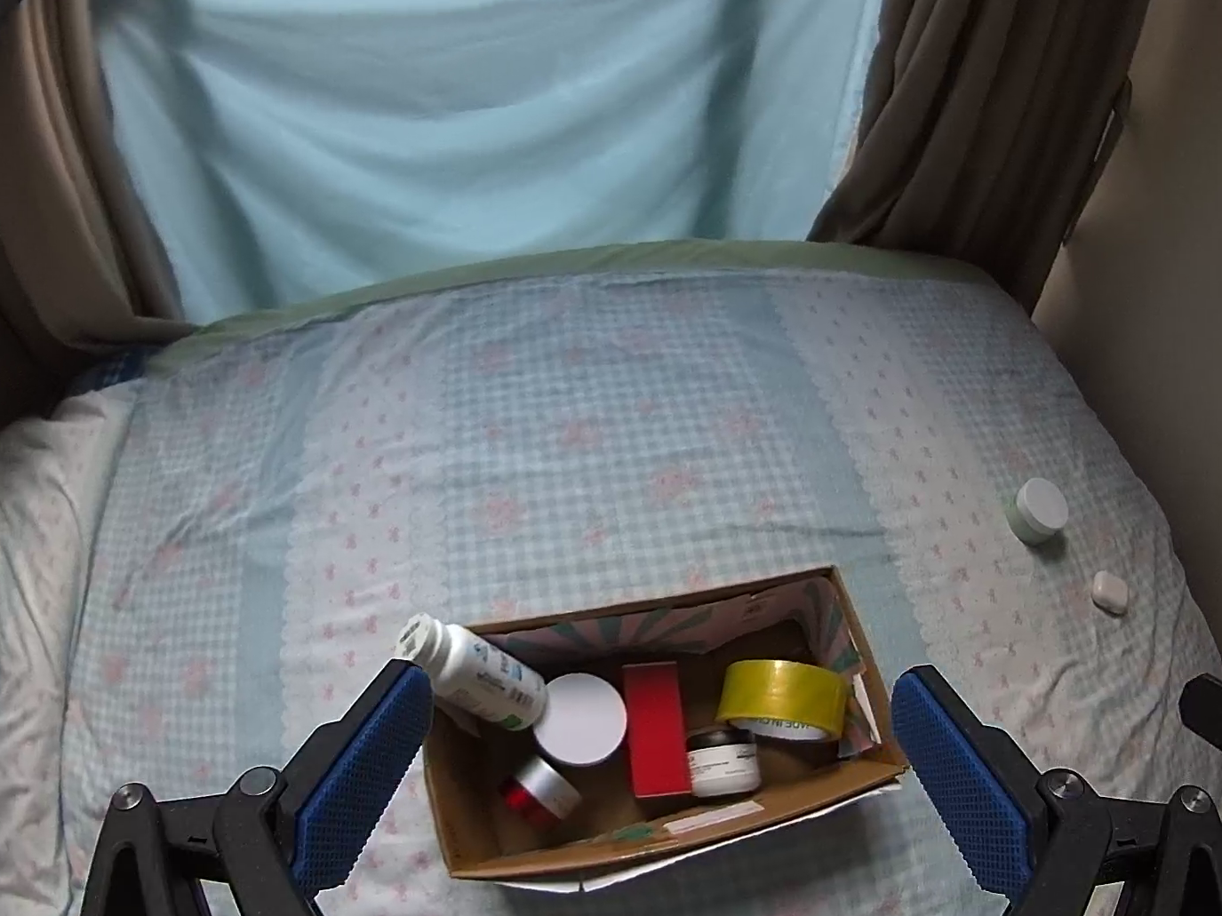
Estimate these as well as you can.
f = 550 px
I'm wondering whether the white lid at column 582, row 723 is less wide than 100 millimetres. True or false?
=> true
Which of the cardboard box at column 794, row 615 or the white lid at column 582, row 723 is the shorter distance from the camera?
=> the white lid
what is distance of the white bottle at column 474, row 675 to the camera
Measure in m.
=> 0.324 metres
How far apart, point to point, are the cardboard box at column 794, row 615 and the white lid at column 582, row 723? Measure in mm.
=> 204 millimetres
